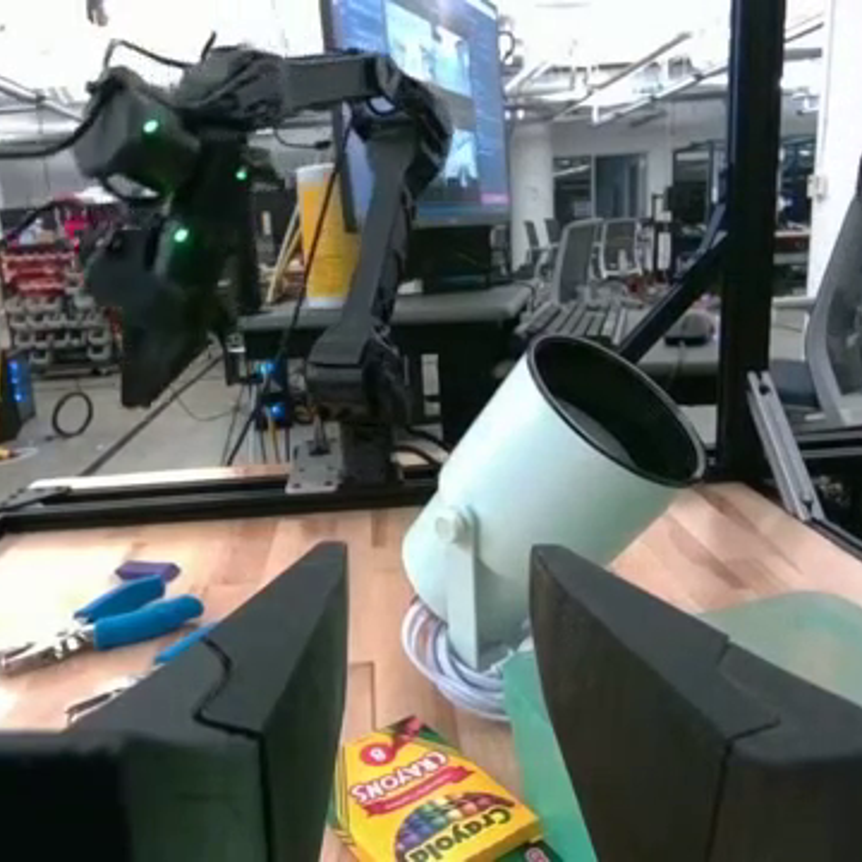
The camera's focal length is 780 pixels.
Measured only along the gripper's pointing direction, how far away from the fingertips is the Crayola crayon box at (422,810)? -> About 164 millimetres
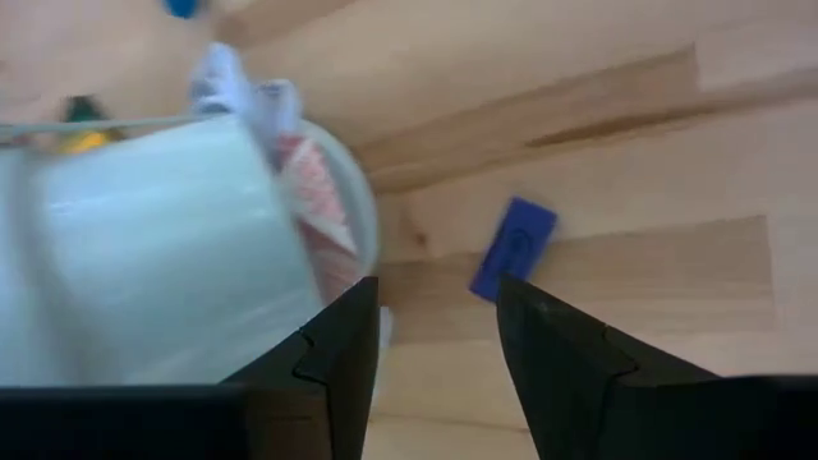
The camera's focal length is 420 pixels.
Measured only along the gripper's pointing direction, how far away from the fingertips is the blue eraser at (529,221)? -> About 60 millimetres
